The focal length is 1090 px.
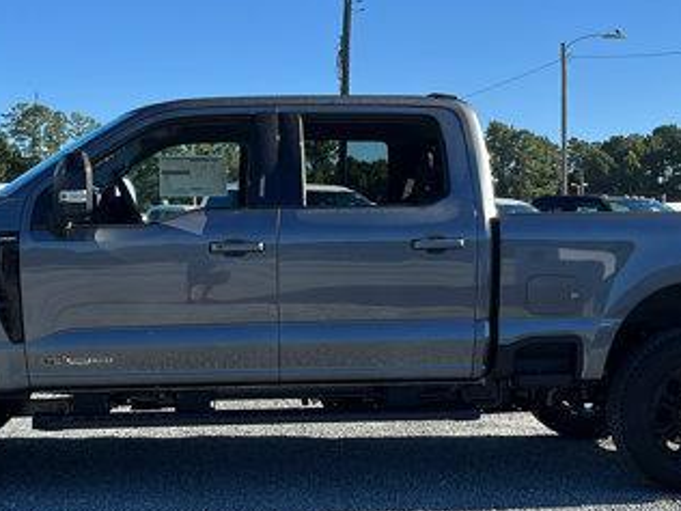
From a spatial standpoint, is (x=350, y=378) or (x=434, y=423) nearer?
(x=350, y=378)

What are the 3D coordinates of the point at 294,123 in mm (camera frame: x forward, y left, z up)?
(5653, 241, 679)

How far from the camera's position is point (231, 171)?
568 centimetres

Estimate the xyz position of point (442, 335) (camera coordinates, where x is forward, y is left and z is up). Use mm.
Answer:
(5464, -511, -399)

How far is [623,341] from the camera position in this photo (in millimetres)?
5966

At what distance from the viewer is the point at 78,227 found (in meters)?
5.28

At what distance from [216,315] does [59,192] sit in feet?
3.13

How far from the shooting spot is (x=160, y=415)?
5445mm

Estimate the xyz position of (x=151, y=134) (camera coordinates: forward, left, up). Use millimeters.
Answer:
(5616, 972, 622)

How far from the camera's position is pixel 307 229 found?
213 inches

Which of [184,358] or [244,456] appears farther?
[244,456]

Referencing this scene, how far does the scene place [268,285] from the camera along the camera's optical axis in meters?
5.36

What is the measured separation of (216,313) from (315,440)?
6.33ft

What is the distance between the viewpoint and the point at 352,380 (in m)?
5.50

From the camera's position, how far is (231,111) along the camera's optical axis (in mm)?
5639

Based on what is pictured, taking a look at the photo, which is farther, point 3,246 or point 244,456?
point 244,456

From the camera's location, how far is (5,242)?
17.2 feet

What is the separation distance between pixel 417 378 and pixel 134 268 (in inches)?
59.6

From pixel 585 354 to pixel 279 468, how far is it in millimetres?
1827

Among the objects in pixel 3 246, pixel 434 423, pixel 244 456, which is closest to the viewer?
pixel 3 246

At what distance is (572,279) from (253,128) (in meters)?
1.80

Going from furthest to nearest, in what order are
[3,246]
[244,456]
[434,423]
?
[434,423] > [244,456] > [3,246]

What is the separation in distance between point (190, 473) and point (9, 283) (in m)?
1.53
